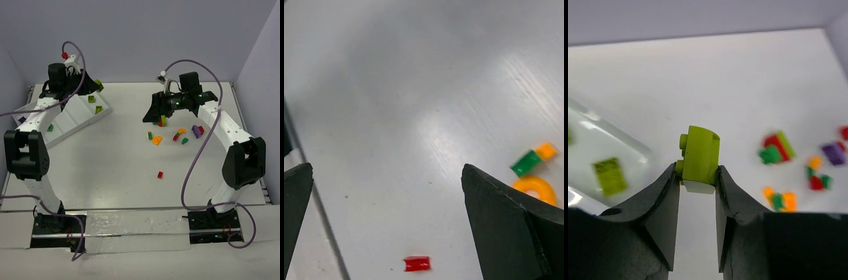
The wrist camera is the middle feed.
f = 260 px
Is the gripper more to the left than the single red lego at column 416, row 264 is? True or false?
True

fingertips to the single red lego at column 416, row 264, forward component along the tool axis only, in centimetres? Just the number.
1.3

